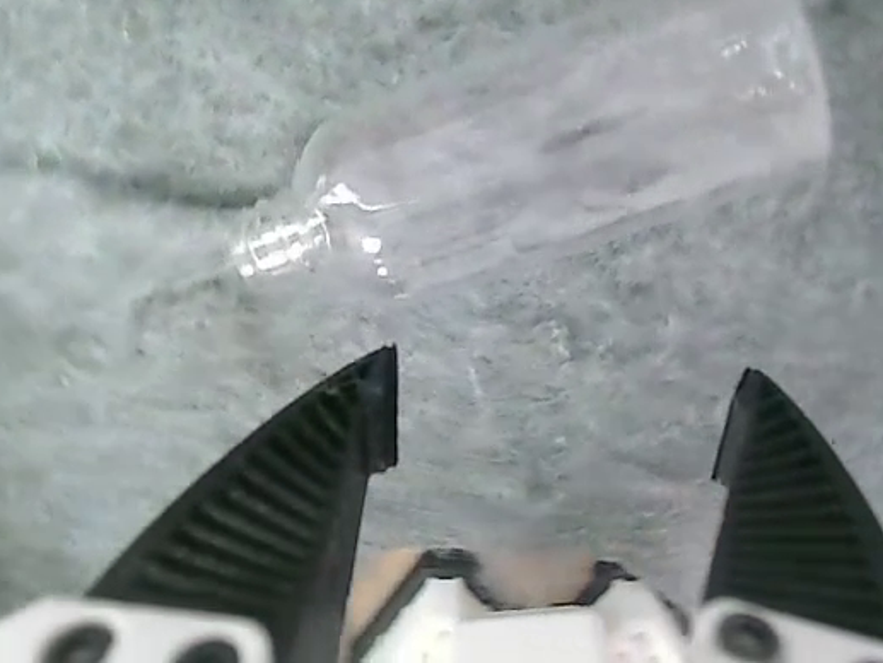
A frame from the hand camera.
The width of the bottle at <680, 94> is 4.8 cm.
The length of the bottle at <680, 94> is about 13.8 cm.
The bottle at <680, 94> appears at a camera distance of 16.4 cm.
